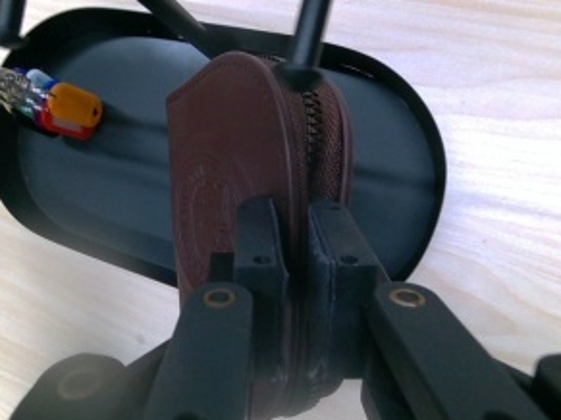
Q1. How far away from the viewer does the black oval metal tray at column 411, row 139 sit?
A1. 23.9 cm

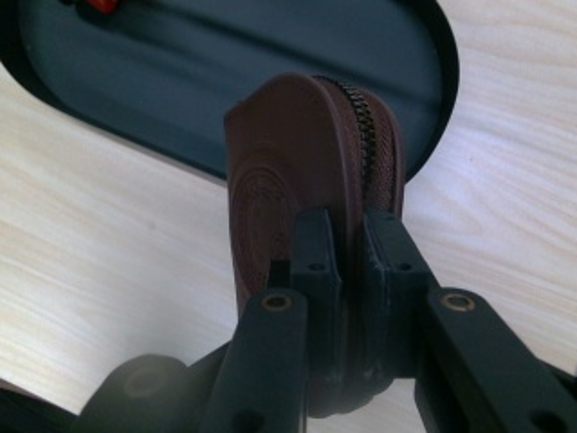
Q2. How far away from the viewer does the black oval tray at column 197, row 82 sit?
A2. 26.2 cm

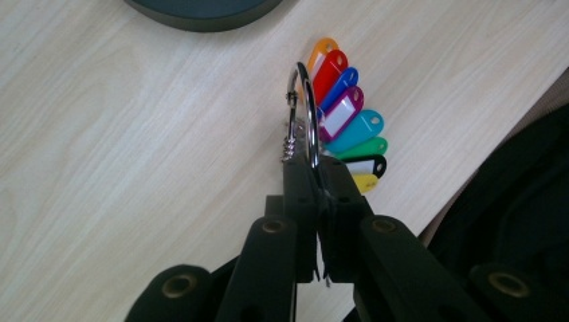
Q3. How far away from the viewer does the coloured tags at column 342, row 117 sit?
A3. 19.3 cm

